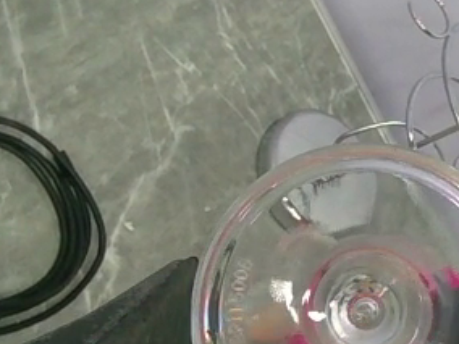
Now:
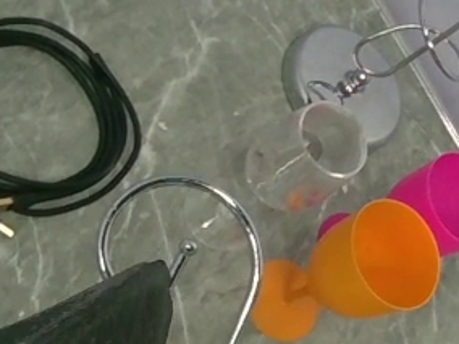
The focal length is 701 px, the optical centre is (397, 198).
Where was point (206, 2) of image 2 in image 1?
[181, 87]
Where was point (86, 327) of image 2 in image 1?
on the gripper
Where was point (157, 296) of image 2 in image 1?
on the gripper
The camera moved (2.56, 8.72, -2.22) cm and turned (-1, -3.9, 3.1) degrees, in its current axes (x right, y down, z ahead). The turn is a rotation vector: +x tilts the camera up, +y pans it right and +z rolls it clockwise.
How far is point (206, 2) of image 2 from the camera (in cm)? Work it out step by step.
Match in image 1: (181, 87)
Lens distortion: small
Corrected for the turn = (181, 87) rotated by (1, 3.9, -3.1) degrees = (226, 87)
Parallax in y = 87 - 2 = 85 px
Pixels from centre = 87 - 198 = -111 px
Depth = (focal length * move down - pixels from centre * move ahead) / parallax = (701 * 8.72 - (-111) * (-2.22)) / 85 = (6112.72 - 246.42) / 85 = 5866.3 / 85 = 69.0 cm
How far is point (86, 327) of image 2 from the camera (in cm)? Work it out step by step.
Match in image 1: it moves with the camera, so can't triangulate
Depth by eye: about 11.1 cm
